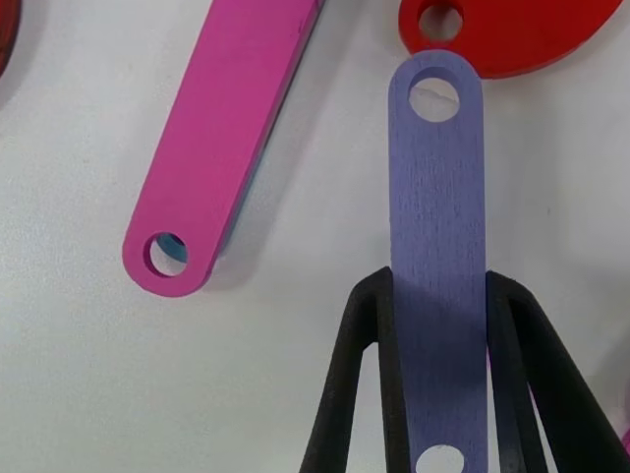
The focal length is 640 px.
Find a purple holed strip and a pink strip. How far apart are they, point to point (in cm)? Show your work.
Purple holed strip: pixel (438, 212), depth ≈ 11.8 cm
Pink strip: pixel (220, 133), depth ≈ 13.6 cm
Offset in the image plane ≈ 5.0 cm
Depth offset = 13.6 - 11.8 = 1.8 cm
Total distance = sqrt(offset in the image plane^2 + depth offset^2) = sqrt(5.0^2 + 1.8^2) = 5.3 cm
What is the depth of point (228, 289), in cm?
15.0
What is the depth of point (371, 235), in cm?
14.9
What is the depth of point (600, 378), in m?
0.155
